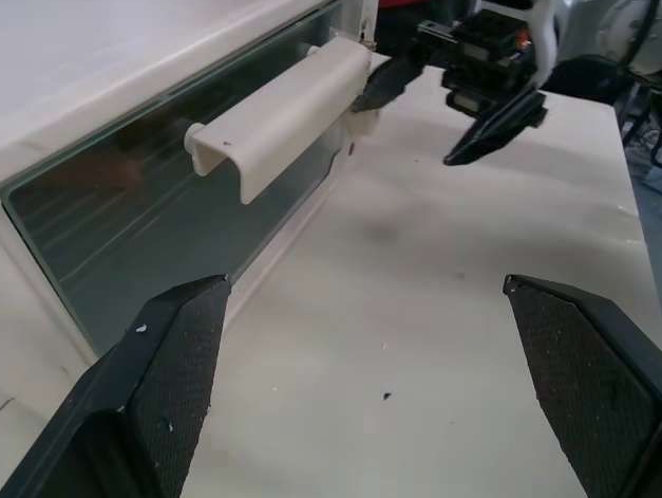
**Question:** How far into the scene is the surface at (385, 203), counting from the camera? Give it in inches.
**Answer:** That's 15.1 in.

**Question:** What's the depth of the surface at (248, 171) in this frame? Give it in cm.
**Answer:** It's about 15.9 cm away.

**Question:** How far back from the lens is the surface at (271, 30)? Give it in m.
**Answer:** Approximately 0.204 m.

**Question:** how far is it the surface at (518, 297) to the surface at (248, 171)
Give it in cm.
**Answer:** Estimated: 10.5 cm.

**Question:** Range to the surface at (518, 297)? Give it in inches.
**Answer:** Approximately 3.9 in.

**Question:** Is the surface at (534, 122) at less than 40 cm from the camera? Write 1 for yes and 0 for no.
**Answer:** 1

